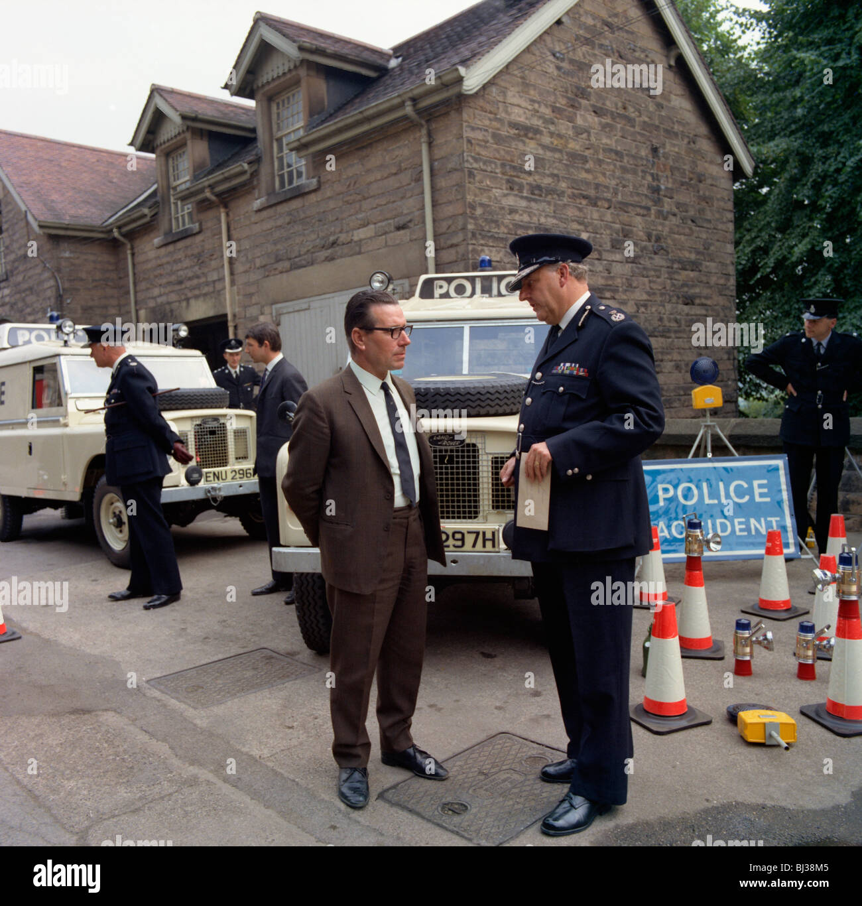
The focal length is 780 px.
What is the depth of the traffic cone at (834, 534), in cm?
531.2
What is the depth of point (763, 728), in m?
3.416
